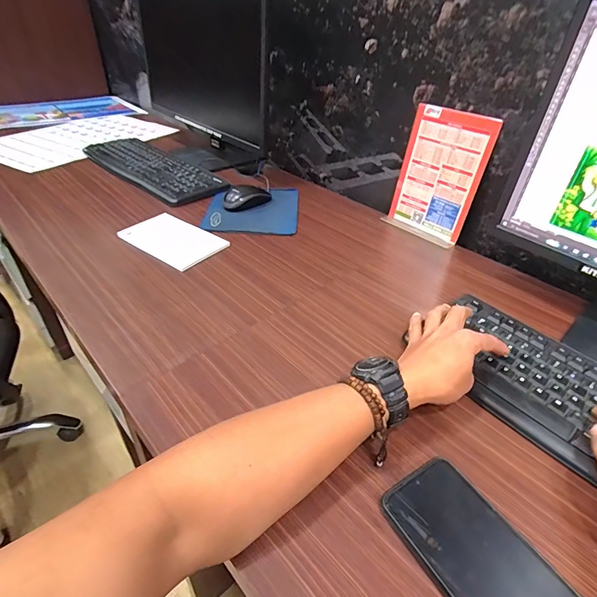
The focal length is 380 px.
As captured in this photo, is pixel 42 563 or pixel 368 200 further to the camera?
pixel 368 200

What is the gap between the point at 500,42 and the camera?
56.1cm

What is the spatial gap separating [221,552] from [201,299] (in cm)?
36.6

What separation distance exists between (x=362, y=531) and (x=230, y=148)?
0.970 m

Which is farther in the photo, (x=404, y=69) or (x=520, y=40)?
(x=404, y=69)

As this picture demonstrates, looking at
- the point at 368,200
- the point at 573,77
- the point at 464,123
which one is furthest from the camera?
the point at 368,200

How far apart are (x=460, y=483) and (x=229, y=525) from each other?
0.635ft

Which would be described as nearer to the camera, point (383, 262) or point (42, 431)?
point (383, 262)

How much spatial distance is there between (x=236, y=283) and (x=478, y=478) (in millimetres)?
418

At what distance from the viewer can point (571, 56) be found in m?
0.433

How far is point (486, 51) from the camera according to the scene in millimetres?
579

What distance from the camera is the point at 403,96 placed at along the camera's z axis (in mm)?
699

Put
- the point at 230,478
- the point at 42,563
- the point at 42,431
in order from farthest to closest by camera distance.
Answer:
the point at 42,431 → the point at 230,478 → the point at 42,563

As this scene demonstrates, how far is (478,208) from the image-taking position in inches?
26.54

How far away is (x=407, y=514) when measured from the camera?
0.318 meters

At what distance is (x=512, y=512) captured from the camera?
1.096 feet

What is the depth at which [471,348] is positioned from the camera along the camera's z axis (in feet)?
1.265

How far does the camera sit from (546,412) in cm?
39.1

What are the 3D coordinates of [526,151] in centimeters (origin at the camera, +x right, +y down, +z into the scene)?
(30.0, -19.4, 50.2)

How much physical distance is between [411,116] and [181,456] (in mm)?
683

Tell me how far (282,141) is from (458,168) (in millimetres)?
487

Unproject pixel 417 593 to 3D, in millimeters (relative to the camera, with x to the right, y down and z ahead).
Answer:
(88, 218, 281)

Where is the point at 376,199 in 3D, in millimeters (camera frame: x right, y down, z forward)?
(170, -216, 834)
